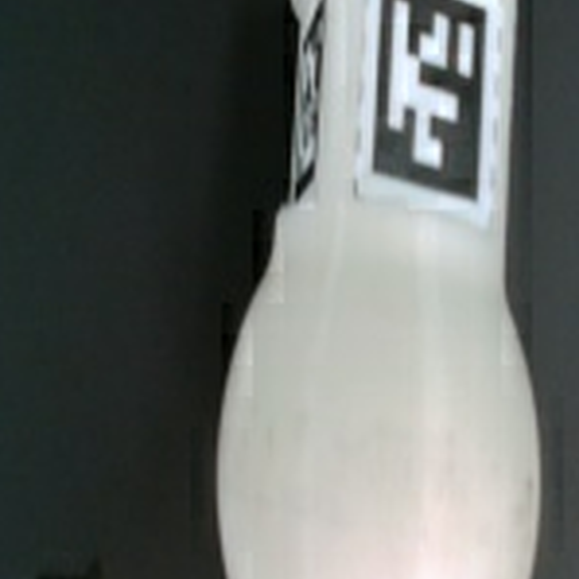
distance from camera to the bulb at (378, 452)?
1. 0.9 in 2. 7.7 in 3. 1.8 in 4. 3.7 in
4
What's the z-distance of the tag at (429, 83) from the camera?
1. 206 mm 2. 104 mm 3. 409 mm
2
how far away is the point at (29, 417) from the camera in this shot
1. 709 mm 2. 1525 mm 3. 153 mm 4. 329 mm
3
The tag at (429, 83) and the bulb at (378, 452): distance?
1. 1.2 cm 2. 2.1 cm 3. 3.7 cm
3
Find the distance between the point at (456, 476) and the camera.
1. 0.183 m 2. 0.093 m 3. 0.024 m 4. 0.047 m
2
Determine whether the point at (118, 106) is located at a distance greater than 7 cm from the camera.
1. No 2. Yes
2
